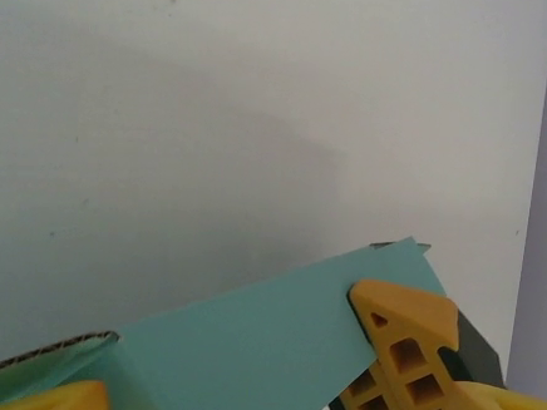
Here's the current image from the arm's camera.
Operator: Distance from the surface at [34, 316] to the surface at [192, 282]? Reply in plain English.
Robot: Best guess: 76 millimeters.
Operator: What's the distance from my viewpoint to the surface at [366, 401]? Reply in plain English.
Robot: Depth: 153 millimeters.
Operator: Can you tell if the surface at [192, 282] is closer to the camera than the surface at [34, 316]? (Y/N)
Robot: N
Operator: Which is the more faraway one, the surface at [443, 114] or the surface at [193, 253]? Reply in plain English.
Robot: I'd go with the surface at [443, 114].
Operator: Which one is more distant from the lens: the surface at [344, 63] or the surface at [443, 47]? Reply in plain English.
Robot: Looks like the surface at [443, 47].
